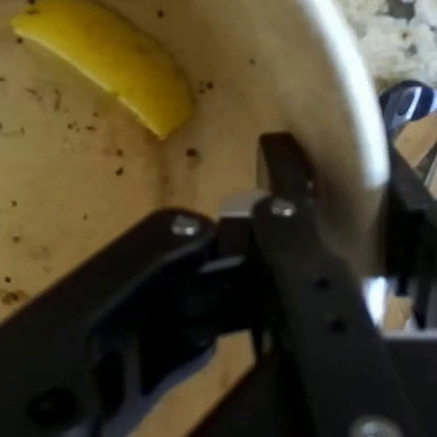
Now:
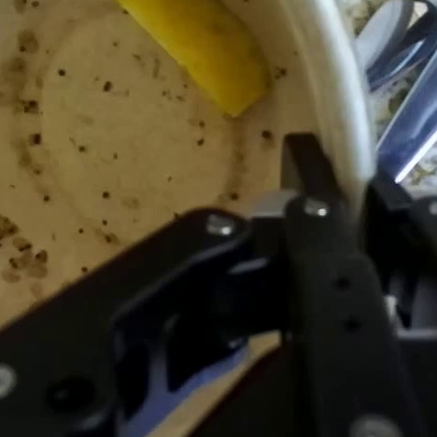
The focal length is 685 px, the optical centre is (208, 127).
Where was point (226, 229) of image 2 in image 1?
on the gripper
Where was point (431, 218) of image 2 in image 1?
on the gripper
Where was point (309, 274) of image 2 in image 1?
on the gripper
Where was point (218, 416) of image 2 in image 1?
on the gripper
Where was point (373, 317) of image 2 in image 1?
on the gripper
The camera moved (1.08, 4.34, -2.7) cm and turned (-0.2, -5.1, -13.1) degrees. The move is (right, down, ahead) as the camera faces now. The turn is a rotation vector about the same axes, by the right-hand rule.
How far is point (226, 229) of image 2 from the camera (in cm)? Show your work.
Match in image 1: it moves with the camera, so can't triangulate
Estimated depth ≈ 12.3 cm
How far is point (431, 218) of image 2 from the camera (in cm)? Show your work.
Match in image 1: it moves with the camera, so can't triangulate
Estimated depth ≈ 12.7 cm
